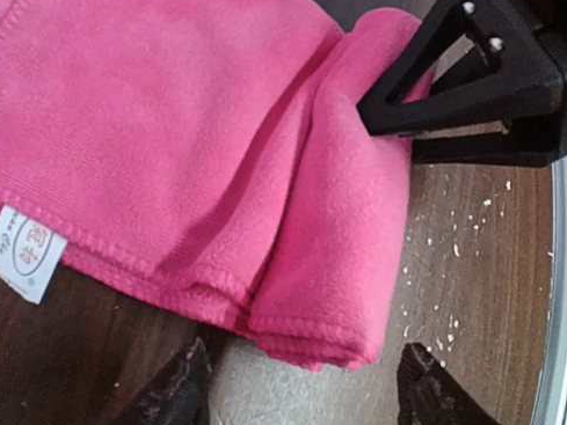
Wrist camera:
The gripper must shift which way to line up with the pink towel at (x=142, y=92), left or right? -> left
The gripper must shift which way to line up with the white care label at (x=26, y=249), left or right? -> left
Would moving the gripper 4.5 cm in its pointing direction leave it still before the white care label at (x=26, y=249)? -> no
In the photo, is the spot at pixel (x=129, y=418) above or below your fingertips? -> below
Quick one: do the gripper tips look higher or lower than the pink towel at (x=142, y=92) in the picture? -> lower
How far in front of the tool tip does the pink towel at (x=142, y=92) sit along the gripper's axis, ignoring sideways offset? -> about 70 mm
